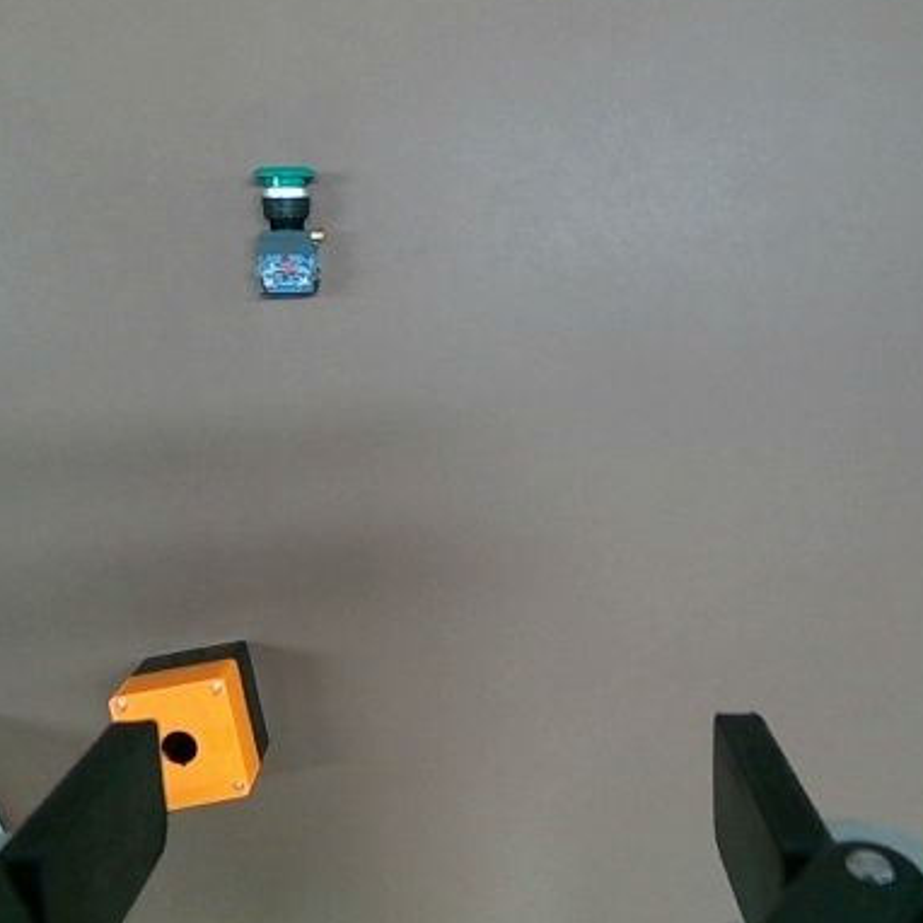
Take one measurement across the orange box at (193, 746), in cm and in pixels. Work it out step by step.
True size ≈ 9.6 cm
Opposite edges: (173, 656), (207, 804)
Apparent size = sqrt((207 - 173)^2 + (804 - 656)^2) = 152 px
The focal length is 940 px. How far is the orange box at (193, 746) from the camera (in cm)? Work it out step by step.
Depth = focal length * true size / apparent size = 940 * 9.6 / 152 = 59.4 cm
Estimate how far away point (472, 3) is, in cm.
58.9
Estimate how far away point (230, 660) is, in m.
0.607
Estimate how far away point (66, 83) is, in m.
0.584
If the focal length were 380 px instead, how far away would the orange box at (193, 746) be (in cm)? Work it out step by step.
Depth = focal length * true size / apparent size = 380 * 9.6 / 152 = 24.0 cm
